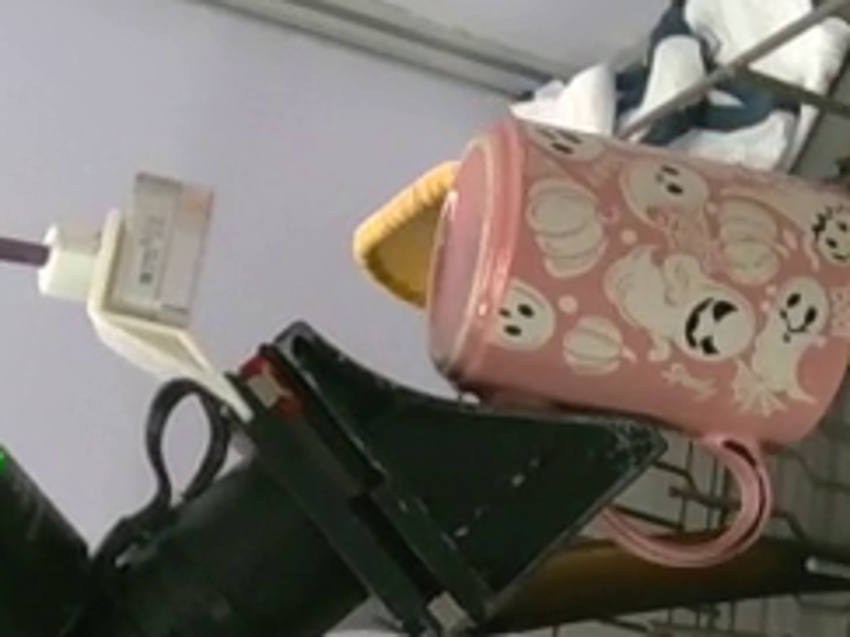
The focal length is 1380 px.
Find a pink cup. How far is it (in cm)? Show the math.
Position in the image: (680, 292)
Edges: (428, 308), (833, 392)
Size in the image = sqrt((833 - 428)**2 + (392 - 308)**2) = 414 px
Actual size ~ 12.6 cm
Distance = focal length * actual size / size in the image = 1380 * 12.6 / 414 = 42.0 cm
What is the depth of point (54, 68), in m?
0.947
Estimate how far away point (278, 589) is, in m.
0.390
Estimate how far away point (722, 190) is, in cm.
41.1
